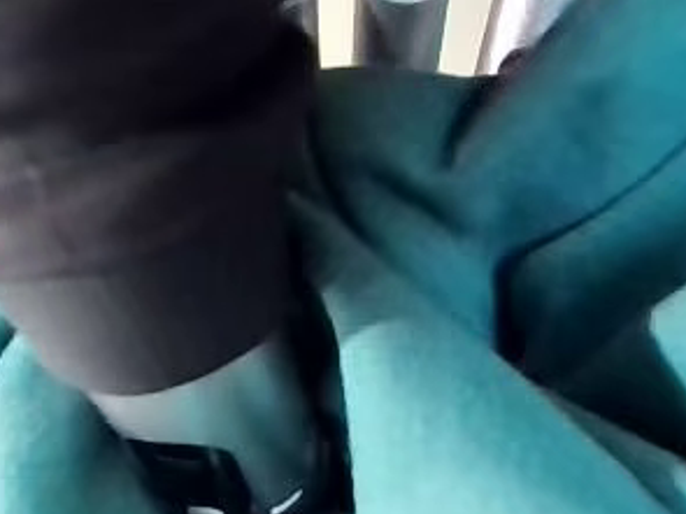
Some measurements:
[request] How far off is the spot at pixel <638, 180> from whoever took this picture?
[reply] Roughly 8.0 centimeters.
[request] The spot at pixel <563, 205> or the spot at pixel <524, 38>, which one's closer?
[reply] The spot at pixel <563, 205> is the nearer one.
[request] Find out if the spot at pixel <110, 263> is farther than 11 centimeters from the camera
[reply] no
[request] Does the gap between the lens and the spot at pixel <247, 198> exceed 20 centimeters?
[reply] no
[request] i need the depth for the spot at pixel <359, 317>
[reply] Looks like 7.3 centimeters.
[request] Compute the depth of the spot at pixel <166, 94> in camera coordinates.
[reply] Roughly 5.7 centimeters from the viewpoint.
